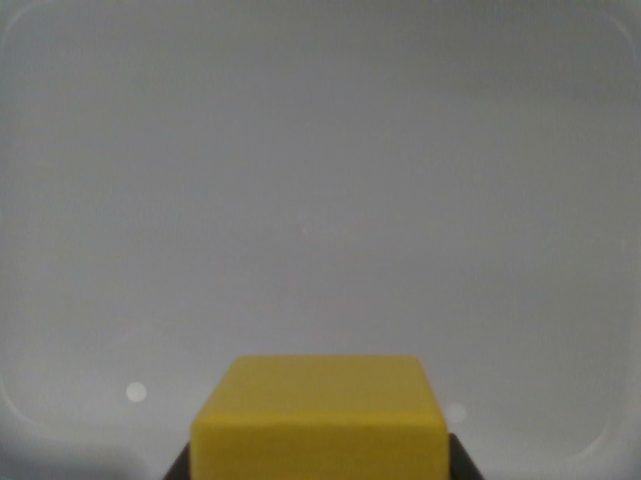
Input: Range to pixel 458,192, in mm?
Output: 451 millimetres
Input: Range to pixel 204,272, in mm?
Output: 473 millimetres
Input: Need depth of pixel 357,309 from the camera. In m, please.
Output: 0.464 metres
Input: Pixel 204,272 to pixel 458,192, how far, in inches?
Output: 7.9 inches
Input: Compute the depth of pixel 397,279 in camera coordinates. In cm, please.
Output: 46.0 centimetres
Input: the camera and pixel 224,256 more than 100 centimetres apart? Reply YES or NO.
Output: NO
